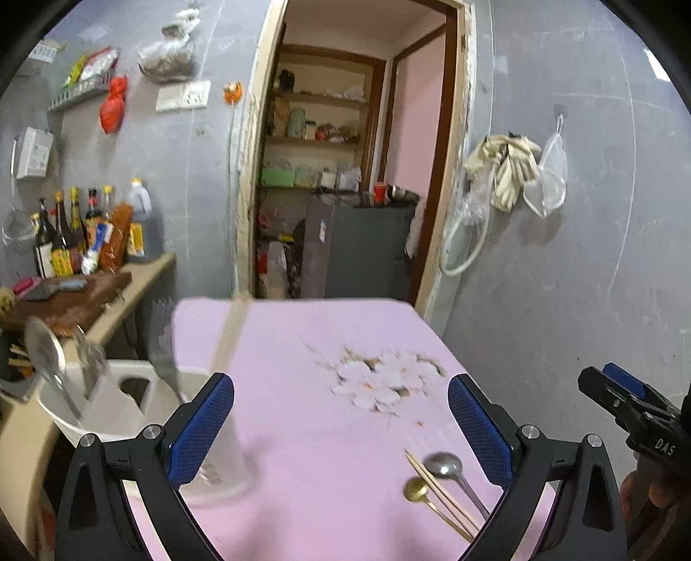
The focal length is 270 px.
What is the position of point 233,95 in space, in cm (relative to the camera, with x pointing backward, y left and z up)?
(-53.9, 30.5, 58.1)

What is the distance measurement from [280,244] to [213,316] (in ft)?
4.704

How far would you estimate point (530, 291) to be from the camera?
67.2 cm

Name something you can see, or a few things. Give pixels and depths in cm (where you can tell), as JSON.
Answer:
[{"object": "counter", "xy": [142, 281], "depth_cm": 52.8}, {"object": "spoon", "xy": [42, 358]}, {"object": "white utensil holder", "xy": [116, 401]}, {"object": "doorway", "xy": [346, 173], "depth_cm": 187.8}, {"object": "fork", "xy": [163, 371], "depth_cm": 16.9}]

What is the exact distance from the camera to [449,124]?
0.783 m

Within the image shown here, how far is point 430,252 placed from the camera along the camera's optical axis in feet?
3.292

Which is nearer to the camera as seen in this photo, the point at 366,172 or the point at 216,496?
the point at 216,496

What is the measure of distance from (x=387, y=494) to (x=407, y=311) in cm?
40.2

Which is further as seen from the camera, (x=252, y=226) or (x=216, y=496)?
(x=252, y=226)

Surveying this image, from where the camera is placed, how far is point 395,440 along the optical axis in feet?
0.906

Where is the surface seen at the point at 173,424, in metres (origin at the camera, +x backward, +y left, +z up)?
(-0.067, 0.055, -0.040)

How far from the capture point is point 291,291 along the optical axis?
1.894m

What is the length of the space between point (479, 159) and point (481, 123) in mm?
201

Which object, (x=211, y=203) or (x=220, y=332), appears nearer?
(x=220, y=332)

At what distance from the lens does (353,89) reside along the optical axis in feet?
5.254

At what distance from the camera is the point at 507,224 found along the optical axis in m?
0.751

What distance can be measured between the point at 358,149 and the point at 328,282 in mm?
1304

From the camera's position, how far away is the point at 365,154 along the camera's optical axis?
1.834 m
